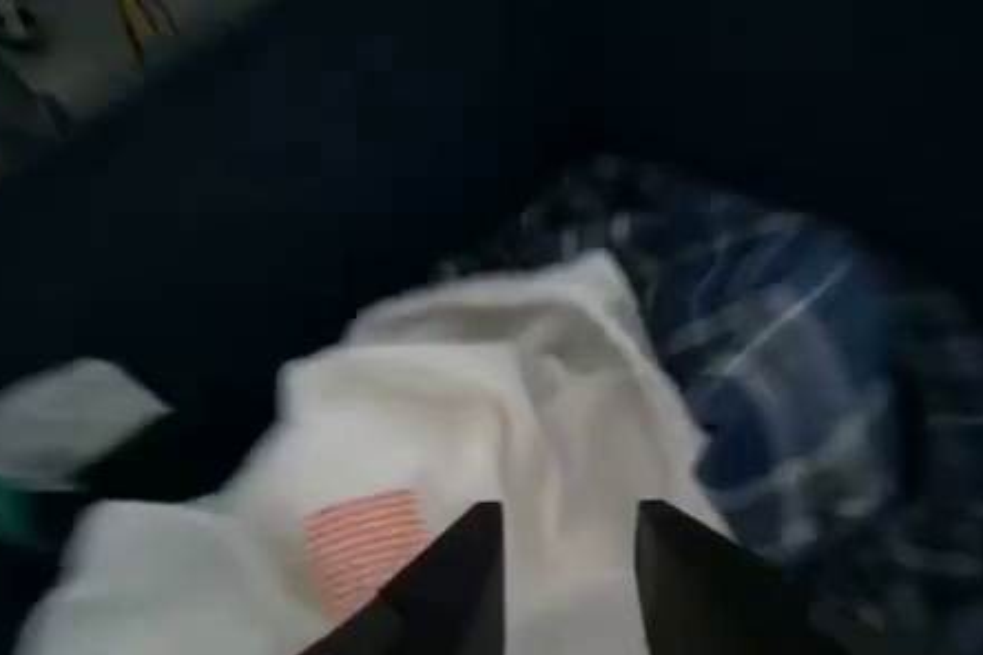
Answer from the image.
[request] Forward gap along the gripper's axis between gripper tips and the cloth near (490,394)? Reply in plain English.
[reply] 5.1 centimetres more.
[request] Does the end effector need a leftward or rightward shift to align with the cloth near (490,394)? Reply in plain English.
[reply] I'm going with left.
